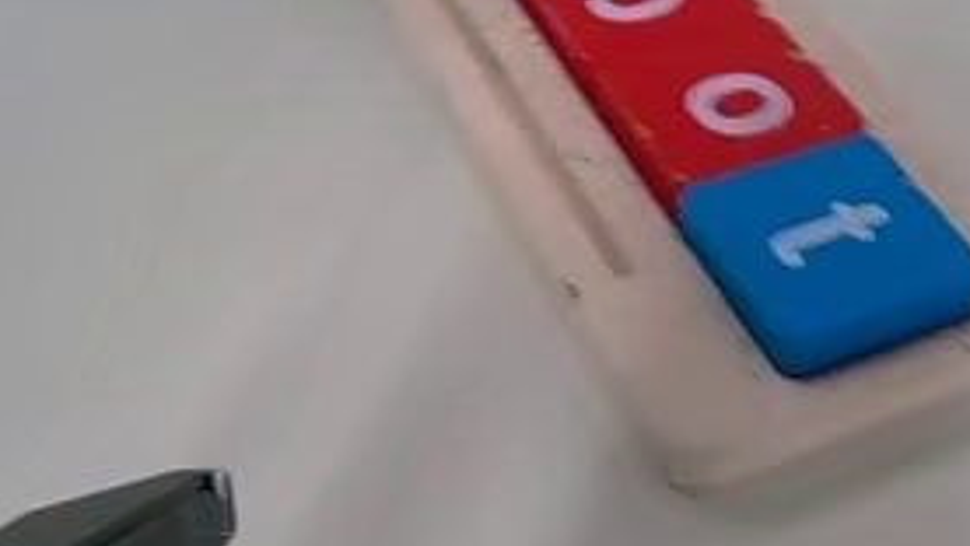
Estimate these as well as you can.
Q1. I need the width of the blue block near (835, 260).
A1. Best guess: 3.1 centimeters.

